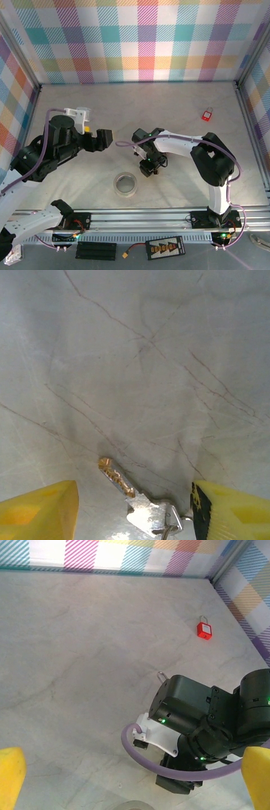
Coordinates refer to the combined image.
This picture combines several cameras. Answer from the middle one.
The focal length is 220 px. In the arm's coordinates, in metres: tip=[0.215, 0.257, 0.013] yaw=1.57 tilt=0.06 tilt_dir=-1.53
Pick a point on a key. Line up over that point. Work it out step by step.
Key: pixel (121, 480)
Spot straight below the gripper: (134, 486)
Gap right in the picture ≈ -0.006 m
Gap up in the picture ≈ 0.003 m
Picture right, in the arm's axes = (cos(yaw), sin(yaw)) = (cos(1.57), sin(1.57)) = (0.001, 1.000)
Picture up, in the arm's axes = (-sin(yaw), cos(yaw)) = (-1.000, 0.001)
Move = gap right * picture right + gap up * picture up = -0.006 * (0.001, 1.000) + 0.003 * (-1.000, 0.001) = (-0.003, -0.006) m
New position = tip + move = (0.215, 0.257) + (-0.003, -0.006) = (0.212, 0.251) m
Distance to move = sqrt((-0.003)^2 + (-0.006)^2) = 0.007 m
Already lined up (within 0.02 m)? 0.007 < 0.02, so yes
